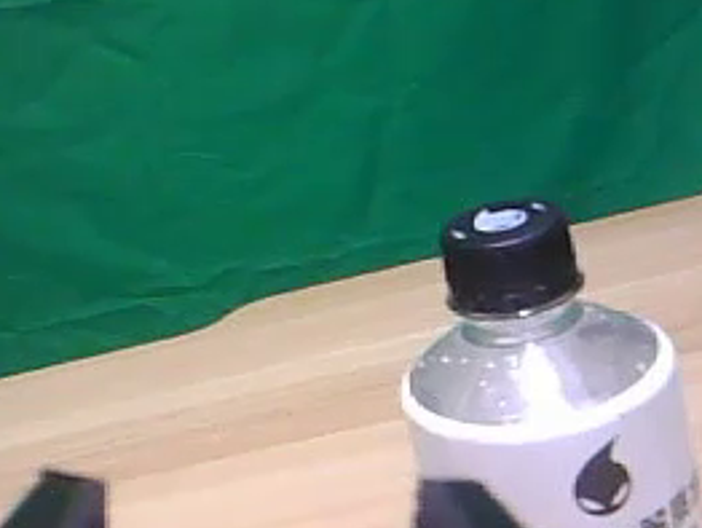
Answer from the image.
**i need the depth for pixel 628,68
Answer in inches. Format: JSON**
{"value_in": 39.2}

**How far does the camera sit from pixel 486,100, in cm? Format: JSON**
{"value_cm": 101.9}

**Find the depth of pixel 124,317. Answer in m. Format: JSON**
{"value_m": 1.086}

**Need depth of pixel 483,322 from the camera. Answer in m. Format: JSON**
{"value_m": 0.307}

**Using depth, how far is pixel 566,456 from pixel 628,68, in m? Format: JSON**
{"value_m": 0.744}

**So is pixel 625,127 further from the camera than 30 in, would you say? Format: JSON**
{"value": true}

